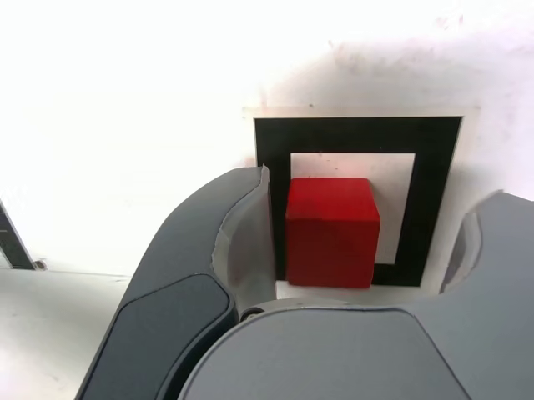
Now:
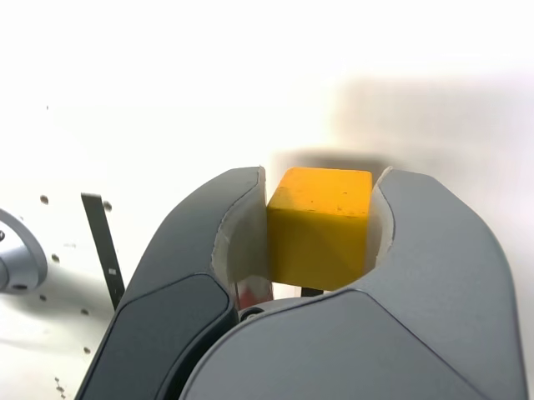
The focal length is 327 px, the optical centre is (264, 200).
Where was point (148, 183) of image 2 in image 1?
out of view
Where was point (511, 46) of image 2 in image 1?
out of view
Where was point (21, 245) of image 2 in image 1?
out of view
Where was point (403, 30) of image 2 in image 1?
out of view
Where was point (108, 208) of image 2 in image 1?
out of view
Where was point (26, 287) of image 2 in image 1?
out of view
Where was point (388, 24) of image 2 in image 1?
out of view
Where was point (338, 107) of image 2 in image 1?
out of view
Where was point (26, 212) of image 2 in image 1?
out of view
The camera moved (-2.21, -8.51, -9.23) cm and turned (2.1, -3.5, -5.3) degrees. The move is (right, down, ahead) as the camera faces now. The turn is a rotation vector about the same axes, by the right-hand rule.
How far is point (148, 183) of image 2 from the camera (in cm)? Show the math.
Same point in image 1: out of view, so can't triangulate
Estimated depth ~ 25.4 cm
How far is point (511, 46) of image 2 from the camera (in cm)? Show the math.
Same point in image 1: out of view, so can't triangulate
Estimated depth ~ 16.5 cm
